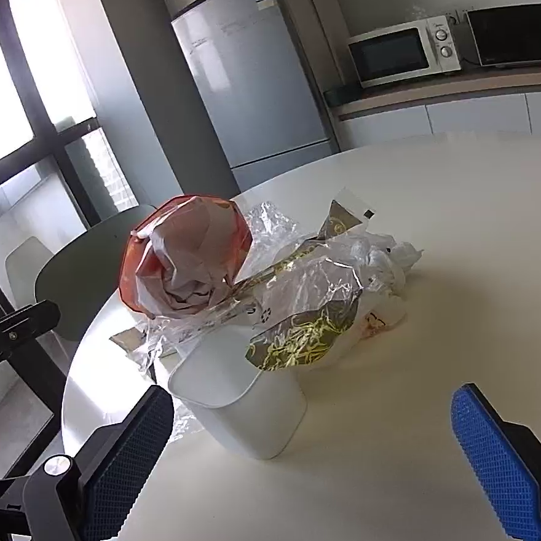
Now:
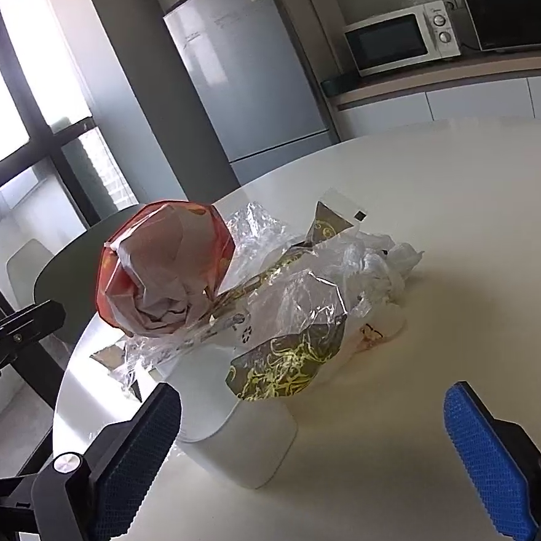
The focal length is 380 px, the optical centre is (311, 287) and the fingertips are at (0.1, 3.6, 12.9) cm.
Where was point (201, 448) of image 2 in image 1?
[222, 415]
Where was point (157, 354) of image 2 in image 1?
[178, 334]
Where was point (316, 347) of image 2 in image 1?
[334, 319]
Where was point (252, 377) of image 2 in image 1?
[273, 350]
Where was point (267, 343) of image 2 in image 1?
[287, 320]
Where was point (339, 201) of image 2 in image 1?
[351, 200]
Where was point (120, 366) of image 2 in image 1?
[139, 347]
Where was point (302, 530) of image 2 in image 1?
[312, 502]
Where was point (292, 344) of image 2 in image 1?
[311, 319]
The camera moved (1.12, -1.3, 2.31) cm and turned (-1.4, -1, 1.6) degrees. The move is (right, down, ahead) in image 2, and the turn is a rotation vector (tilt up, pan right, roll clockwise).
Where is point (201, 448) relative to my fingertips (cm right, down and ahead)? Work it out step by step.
Same point in image 1: (222, 415)
Lens distortion: too large to triangulate
Depth ~ 16.0 cm
Right of the camera ~ -5.1 cm
Down from the camera ~ 7.5 cm
Offset = (right, down, depth) - fingertips = (-5.1, 7.5, 16.0) - (0.1, 3.6, 12.9) = (-5.2, 3.9, 3.1) cm
Would closing now pinch that exact spot? no
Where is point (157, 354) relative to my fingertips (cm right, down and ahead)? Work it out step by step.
Same point in image 1: (178, 334)
Lens distortion: too large to triangulate
Depth ~ 21.0 cm
Right of the camera ~ -9.2 cm
Down from the camera ~ 4.0 cm
Offset = (right, down, depth) - fingertips = (-9.2, 4.0, 21.0) - (0.1, 3.6, 12.9) = (-9.3, 0.4, 8.1) cm
Would closing now pinch that exact spot? no
